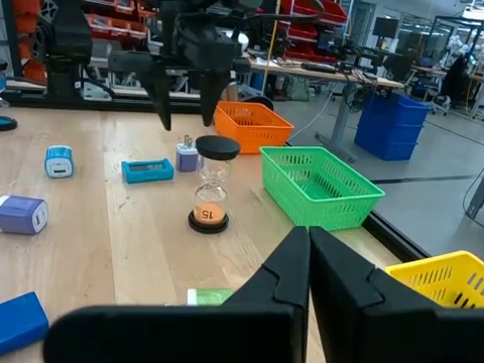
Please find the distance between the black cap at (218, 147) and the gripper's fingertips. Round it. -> 24 centimeters.
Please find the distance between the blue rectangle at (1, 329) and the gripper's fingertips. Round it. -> 23 centimeters.
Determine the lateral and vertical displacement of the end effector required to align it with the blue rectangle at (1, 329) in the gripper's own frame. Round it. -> Left by 19 centimeters, down by 11 centimeters.
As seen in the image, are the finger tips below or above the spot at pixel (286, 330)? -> Above.
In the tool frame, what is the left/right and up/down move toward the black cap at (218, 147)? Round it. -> Left by 7 centimeters, down by 3 centimeters.
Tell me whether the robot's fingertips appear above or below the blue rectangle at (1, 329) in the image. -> Above.
